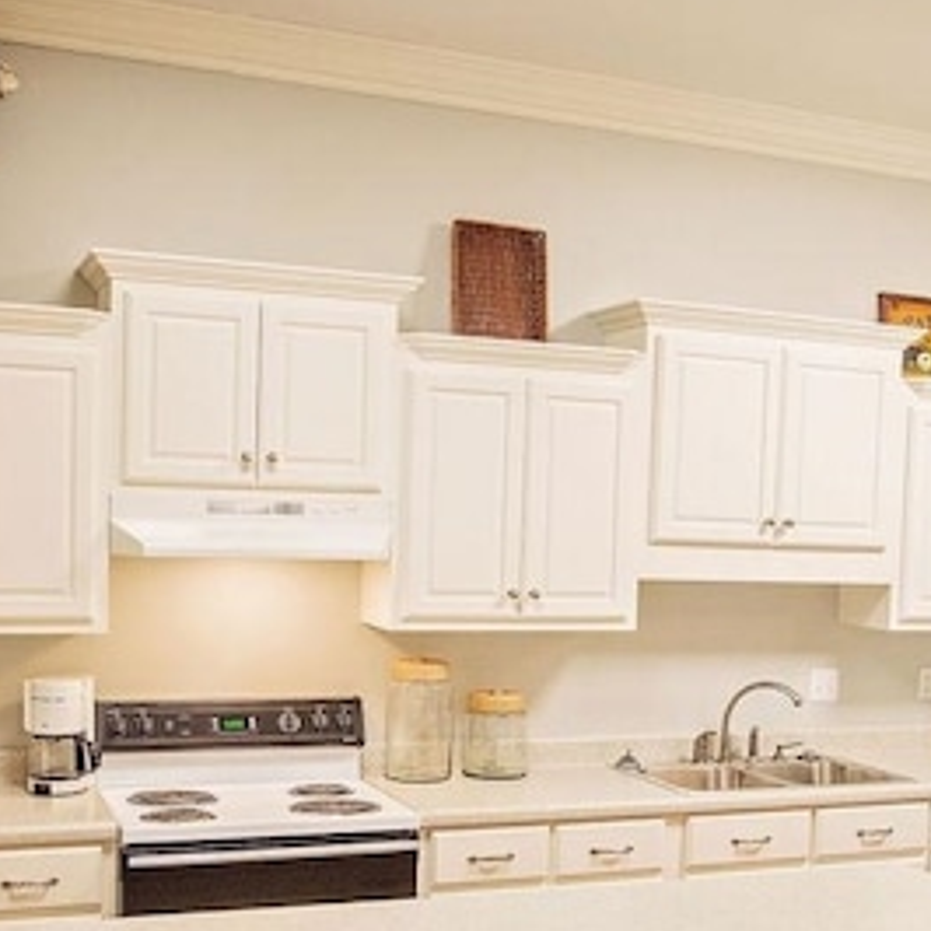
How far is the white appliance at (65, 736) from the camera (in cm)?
374.2
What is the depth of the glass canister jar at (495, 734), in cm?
432.8
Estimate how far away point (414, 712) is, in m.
4.262
